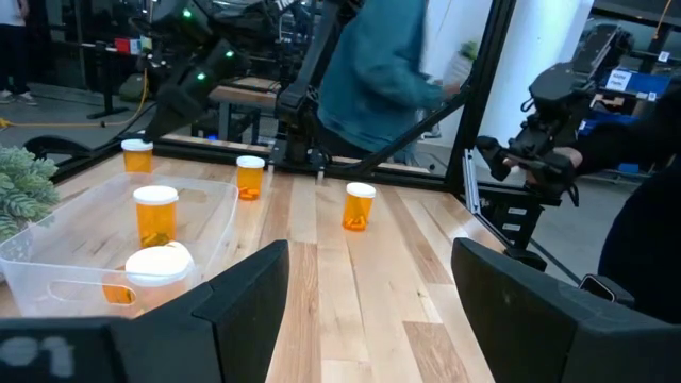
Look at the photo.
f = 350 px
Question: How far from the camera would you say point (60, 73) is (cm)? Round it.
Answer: Roughly 371 centimetres.

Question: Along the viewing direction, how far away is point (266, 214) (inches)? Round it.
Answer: Roughly 22 inches.

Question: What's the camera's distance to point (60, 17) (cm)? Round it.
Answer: Roughly 349 centimetres.

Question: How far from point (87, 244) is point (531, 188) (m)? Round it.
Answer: Roughly 0.85 metres.

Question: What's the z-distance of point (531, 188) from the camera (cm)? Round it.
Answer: Roughly 81 centimetres.

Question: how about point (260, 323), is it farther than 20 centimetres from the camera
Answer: No.

